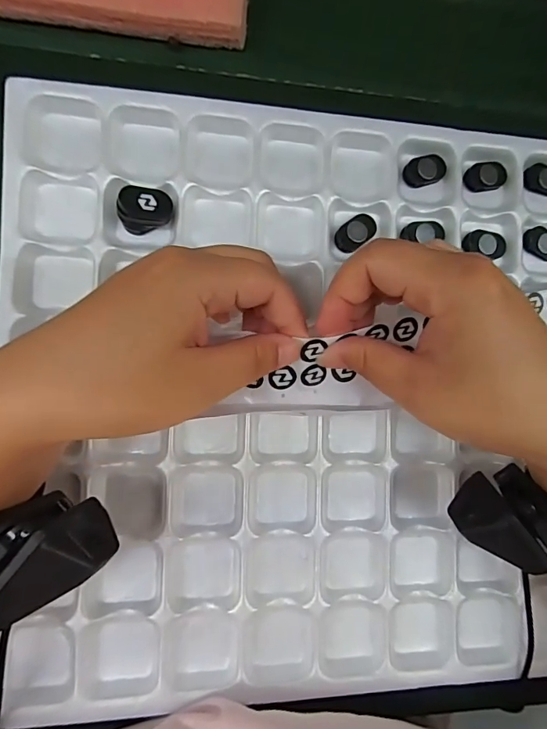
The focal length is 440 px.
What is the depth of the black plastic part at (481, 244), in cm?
29.7
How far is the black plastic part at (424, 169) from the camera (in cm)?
29.3
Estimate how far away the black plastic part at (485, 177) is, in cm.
30.0
